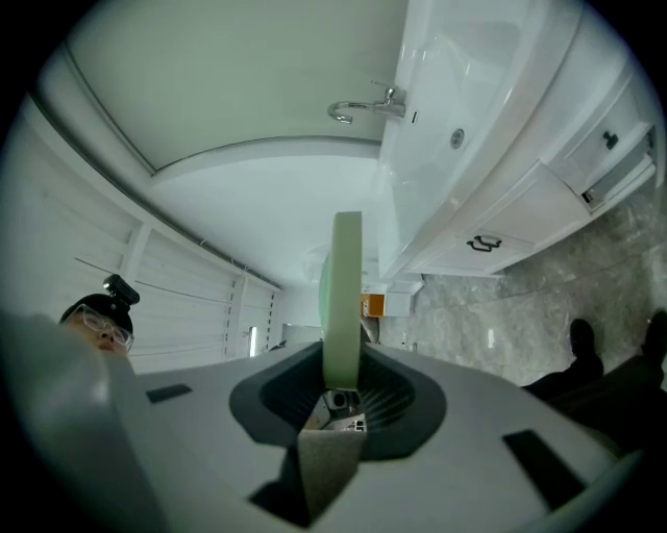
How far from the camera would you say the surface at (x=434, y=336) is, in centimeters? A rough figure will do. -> 135 cm
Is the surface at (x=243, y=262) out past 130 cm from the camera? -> yep
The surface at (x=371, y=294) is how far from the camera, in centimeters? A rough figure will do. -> 199 cm
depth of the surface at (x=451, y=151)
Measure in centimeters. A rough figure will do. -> 37 cm
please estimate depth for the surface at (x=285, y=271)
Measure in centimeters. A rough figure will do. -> 280 cm
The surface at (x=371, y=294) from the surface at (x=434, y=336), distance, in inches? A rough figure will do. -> 35 in
